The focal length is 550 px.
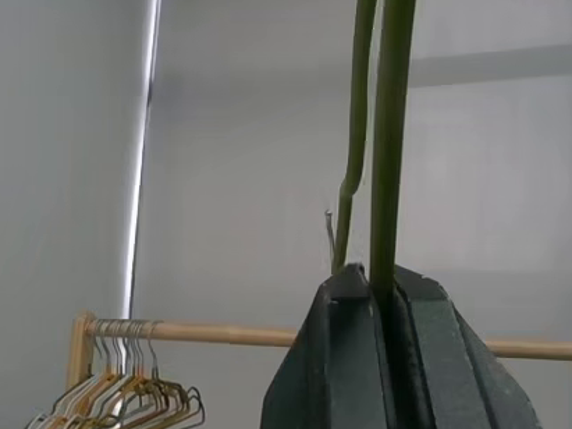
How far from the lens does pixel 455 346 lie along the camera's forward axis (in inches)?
2.68

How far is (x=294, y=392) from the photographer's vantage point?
0.220 feet

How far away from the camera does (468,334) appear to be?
70 mm

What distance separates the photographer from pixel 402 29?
69 millimetres

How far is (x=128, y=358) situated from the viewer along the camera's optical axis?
33.91 inches

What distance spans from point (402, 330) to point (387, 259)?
1.2cm

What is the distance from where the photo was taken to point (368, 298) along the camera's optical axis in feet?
0.252

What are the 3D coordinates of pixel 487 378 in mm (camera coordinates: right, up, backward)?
(25, -20, -65)

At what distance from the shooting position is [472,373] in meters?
0.065

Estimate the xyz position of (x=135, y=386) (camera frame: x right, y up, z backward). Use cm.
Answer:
(-22.8, -26.3, -83.1)

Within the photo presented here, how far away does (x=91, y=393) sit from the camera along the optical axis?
78.8cm

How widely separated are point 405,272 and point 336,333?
0.017m

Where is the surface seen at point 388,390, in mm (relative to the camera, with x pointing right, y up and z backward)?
(12, -21, -64)

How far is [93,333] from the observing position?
2.779 ft
